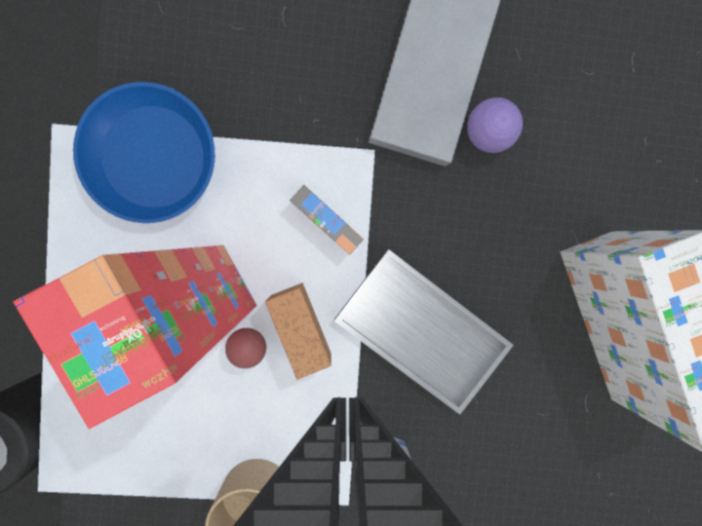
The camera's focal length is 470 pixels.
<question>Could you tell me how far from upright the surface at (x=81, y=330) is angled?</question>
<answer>90 degrees</answer>
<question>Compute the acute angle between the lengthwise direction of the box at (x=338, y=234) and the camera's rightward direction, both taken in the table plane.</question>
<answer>42 degrees</answer>
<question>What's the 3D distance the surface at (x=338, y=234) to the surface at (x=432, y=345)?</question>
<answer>15.0 centimetres</answer>
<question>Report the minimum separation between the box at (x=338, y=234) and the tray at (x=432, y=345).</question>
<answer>2.7 centimetres</answer>
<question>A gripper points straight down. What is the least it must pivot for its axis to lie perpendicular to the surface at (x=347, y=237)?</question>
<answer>0 degrees</answer>
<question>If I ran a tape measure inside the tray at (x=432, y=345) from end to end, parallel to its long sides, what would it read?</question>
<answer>14.9 centimetres</answer>
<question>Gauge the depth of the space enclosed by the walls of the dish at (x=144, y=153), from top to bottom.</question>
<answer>2.1 centimetres</answer>
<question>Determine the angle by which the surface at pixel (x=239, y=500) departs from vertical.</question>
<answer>90 degrees</answer>
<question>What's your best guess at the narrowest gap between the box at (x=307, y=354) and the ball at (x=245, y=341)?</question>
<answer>1.9 centimetres</answer>
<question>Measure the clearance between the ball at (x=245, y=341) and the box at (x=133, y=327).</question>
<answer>1.1 centimetres</answer>
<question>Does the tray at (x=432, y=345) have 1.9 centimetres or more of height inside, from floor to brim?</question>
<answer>nope</answer>
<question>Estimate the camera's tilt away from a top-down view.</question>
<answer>4 degrees</answer>
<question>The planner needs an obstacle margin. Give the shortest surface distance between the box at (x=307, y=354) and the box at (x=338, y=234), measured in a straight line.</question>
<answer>5.2 centimetres</answer>
